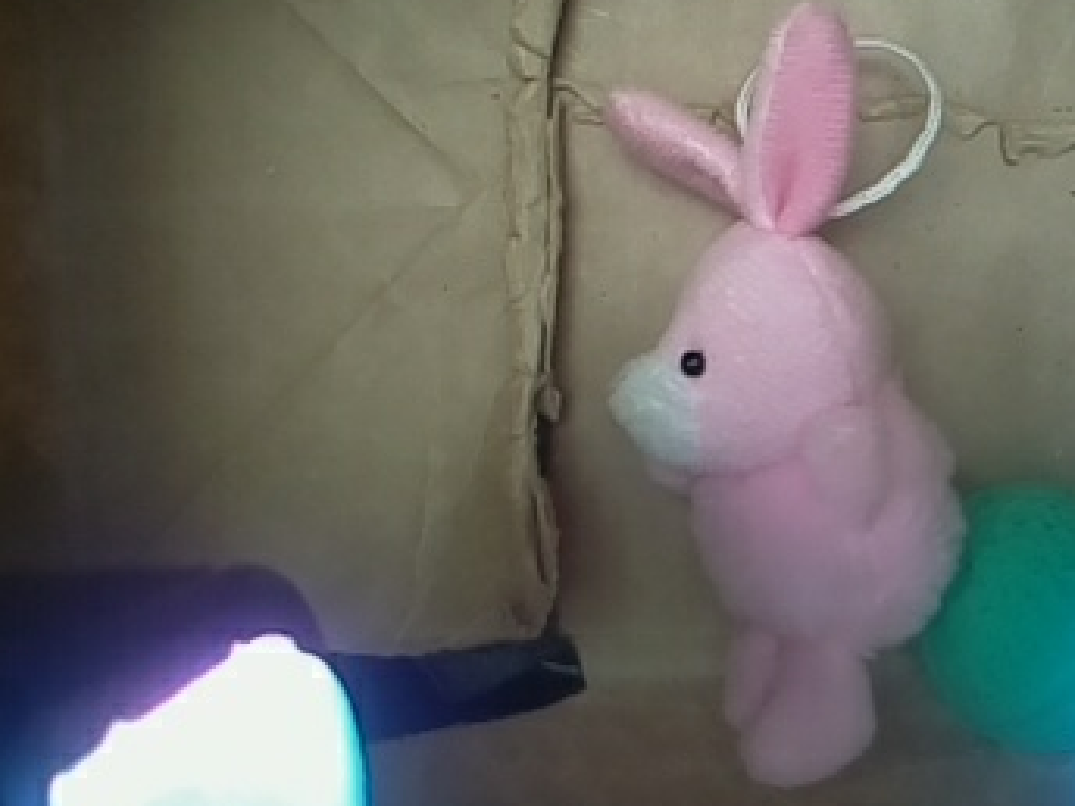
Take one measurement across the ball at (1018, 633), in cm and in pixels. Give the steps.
Actual span ≈ 3.8 cm
Endpoints: (991, 738), (1056, 487)
Span in the image = √((1056 - 991)² + (738 - 487)²) = 259 px
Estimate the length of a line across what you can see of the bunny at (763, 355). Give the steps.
Actual span ≈ 9.2 cm
Endpoints: (709, 125), (857, 755)
Span in the image = √((857 - 709)² + (755 - 125)²) = 647 px
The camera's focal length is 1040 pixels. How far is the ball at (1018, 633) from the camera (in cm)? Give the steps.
Distance from the camera = focal length · actual span / span in the image = 1040 · 3.8 / 259 = 15.3 cm
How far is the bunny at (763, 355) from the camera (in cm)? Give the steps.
Distance from the camera = focal length · actual span / span in the image = 1040 · 9.2 / 647 = 14.8 cm
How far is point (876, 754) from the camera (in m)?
0.171
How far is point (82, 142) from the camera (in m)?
0.169
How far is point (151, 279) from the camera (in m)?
0.171
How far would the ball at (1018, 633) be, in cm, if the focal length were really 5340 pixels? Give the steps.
Distance from the camera = focal length · actual span / span in the image = 5340 · 3.8 / 259 = 78.3 cm
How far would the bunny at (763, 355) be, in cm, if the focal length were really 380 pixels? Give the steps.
Distance from the camera = focal length · actual span / span in the image = 380 · 9.2 / 647 = 5.4 cm
